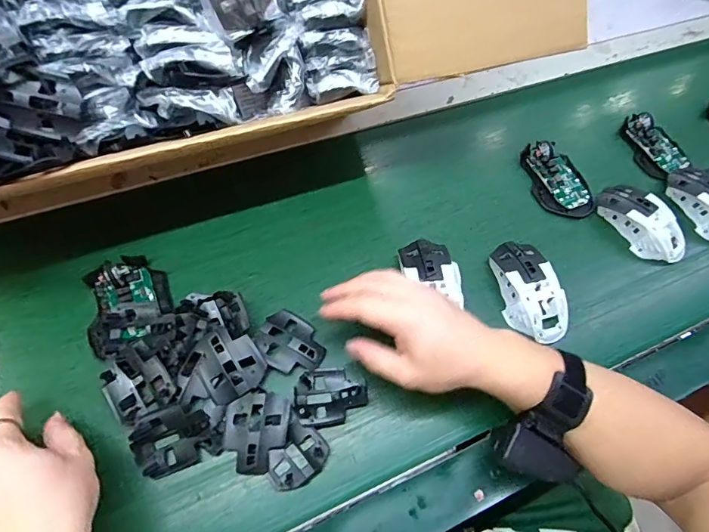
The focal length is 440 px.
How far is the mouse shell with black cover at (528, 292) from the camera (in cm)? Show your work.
Opposite edges: (517, 242), (544, 344)
Real span ≈ 11.4 cm
Apparent span = √((544 - 517)² + (344 - 242)²) = 106 px
Distance = focal length × real span / apparent span = 440 × 11.4 / 106 = 47.3 cm
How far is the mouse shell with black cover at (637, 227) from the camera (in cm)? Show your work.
Opposite edges: (609, 186), (677, 262)
Real span ≈ 12.2 cm
Apparent span = √((677 - 609)² + (262 - 186)²) = 102 px
Distance = focal length × real span / apparent span = 440 × 12.2 / 102 = 52.6 cm
